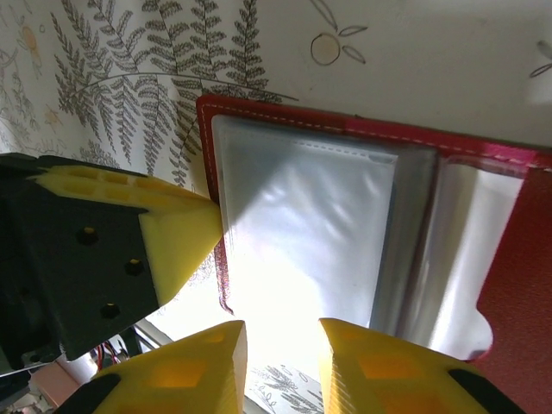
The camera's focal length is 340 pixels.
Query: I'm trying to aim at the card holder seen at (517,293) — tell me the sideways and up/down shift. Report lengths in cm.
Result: Right by 5.5 centimetres / up by 2.0 centimetres.
